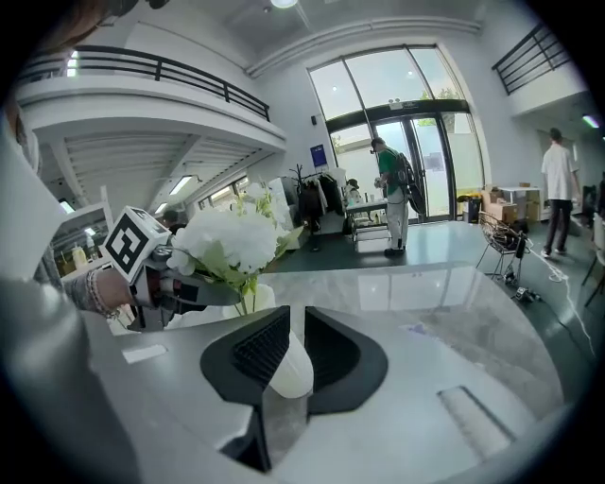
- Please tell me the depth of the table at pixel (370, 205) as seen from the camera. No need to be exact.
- 7 feet
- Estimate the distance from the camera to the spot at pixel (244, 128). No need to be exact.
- 6 feet
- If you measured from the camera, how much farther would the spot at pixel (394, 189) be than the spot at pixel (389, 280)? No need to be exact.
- 4 feet
